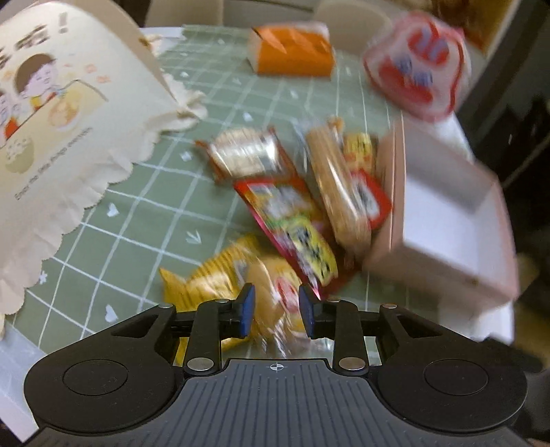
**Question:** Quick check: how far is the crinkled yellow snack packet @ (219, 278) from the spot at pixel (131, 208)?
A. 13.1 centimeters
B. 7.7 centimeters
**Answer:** A.

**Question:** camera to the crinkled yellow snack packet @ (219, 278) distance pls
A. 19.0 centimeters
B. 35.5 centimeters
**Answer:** A.

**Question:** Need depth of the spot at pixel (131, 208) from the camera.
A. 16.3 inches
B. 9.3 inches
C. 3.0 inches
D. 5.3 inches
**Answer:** B.

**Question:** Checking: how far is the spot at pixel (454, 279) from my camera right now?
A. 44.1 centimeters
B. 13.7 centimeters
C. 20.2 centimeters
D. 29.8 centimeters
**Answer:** C.

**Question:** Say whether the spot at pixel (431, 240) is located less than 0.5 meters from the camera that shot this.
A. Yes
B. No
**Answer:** A.

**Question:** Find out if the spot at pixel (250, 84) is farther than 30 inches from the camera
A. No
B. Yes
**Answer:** A.

